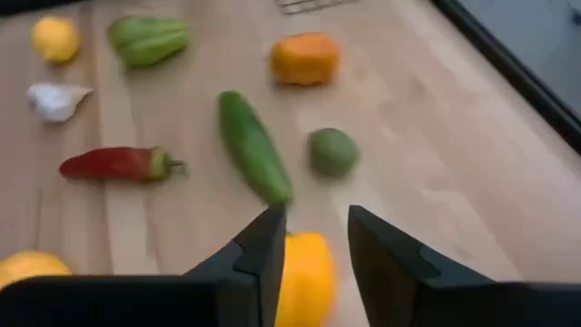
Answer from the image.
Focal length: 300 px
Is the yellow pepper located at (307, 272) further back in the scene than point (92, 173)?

No

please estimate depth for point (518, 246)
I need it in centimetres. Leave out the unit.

29.9

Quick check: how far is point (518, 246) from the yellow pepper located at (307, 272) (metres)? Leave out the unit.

0.234

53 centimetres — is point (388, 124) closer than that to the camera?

Yes

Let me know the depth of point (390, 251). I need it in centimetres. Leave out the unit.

7.1

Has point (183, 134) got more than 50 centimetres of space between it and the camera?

No

